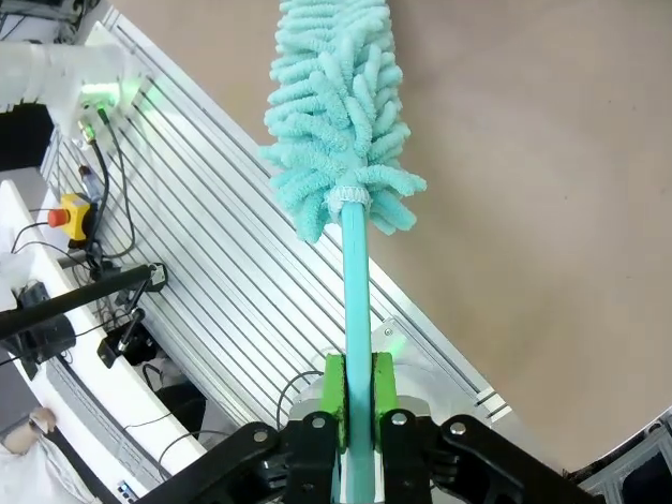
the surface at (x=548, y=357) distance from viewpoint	33.7 centimeters
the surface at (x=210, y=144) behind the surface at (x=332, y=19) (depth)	41.7 centimeters
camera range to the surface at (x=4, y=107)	43.2 centimeters
